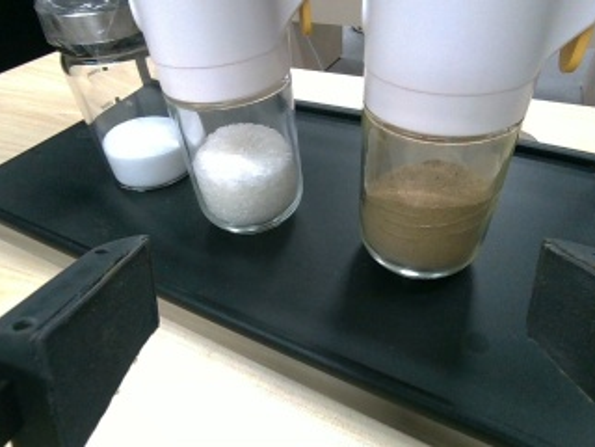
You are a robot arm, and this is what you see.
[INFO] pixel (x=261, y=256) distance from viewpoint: 215 mm
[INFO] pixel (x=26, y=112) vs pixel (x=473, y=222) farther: pixel (x=26, y=112)
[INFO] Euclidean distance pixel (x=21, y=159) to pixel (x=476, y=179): 312 mm
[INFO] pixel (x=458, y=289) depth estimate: 189 mm
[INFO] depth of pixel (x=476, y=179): 149 mm
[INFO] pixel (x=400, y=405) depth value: 151 mm
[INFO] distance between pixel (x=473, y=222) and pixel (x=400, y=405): 77 mm
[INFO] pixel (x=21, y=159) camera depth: 300 mm
